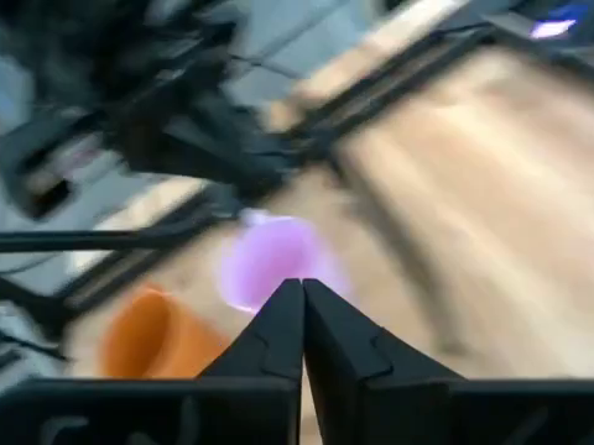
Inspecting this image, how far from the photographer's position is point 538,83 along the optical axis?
1.565ft

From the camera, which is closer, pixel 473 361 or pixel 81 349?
pixel 473 361

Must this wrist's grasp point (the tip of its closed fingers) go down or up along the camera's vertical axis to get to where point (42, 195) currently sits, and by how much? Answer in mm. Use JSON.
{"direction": "up", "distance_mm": 32}

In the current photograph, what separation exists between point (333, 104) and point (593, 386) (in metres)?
0.577

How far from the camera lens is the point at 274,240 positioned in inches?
13.38

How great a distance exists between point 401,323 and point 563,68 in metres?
0.362

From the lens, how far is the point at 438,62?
55.1 cm

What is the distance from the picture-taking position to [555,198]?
0.393 meters

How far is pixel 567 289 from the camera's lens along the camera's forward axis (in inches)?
13.60

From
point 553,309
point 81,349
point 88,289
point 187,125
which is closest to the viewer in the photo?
point 187,125

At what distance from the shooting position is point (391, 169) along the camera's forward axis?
49.3 centimetres

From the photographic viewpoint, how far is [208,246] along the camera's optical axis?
0.554 m

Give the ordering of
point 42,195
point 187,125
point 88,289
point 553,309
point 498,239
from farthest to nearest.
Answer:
point 88,289
point 498,239
point 553,309
point 187,125
point 42,195

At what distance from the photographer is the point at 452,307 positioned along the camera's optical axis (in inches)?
14.73

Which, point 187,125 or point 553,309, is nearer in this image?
point 187,125

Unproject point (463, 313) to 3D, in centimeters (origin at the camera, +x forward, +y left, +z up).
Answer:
(36.8, -14.8, -8.1)

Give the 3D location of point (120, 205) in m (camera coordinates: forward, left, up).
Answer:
(0.706, 0.322, 0.031)

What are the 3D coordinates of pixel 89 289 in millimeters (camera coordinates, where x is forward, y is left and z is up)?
(592, 319, -104)

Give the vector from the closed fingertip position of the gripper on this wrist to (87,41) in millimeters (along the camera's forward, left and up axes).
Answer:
(96, 114, 116)

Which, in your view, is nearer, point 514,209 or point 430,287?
point 430,287

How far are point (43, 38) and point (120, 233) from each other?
0.346 meters

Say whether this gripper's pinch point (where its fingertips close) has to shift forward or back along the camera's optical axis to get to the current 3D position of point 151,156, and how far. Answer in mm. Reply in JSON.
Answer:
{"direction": "forward", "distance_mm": 112}

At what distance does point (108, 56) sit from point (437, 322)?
297mm

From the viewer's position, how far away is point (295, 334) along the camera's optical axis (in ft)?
0.240

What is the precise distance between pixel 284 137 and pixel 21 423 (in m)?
0.568

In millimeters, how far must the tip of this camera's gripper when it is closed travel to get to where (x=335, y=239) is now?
310

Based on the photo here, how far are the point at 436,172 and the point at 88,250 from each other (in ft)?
1.438
